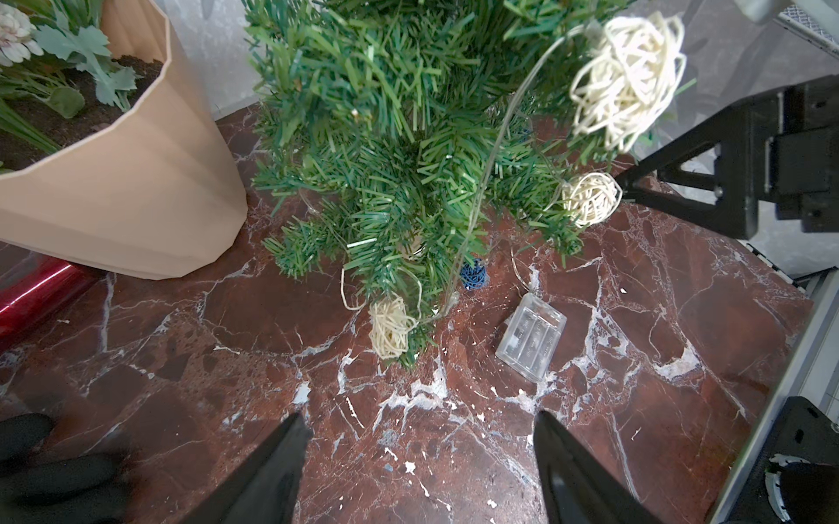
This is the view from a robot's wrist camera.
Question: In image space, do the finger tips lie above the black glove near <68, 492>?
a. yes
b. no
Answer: a. yes

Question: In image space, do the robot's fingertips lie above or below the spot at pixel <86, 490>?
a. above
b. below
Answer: a. above

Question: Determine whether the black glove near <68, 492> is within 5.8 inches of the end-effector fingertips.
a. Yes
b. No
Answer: b. No

